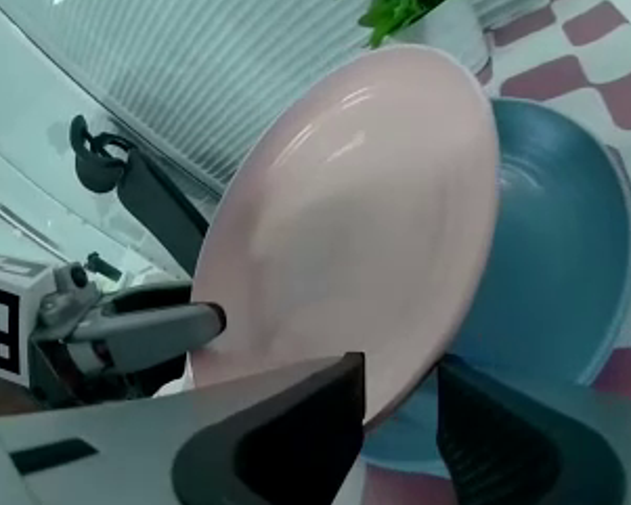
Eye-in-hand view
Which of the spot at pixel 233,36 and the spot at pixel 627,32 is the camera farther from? spot at pixel 233,36
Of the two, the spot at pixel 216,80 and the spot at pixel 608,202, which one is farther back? spot at pixel 216,80
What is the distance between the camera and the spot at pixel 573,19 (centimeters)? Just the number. 21.4
